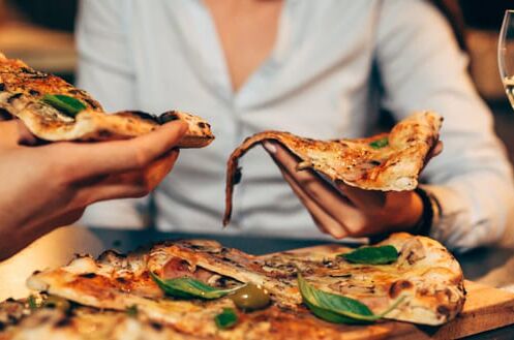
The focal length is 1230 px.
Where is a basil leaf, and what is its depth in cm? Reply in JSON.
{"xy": [337, 305], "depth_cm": 78.9}
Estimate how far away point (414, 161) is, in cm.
86.1
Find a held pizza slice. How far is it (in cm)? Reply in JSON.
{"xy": [354, 155], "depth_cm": 90.4}
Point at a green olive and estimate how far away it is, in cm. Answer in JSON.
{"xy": [250, 297], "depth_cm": 79.1}
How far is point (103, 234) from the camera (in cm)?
110.6
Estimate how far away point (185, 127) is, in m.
0.81
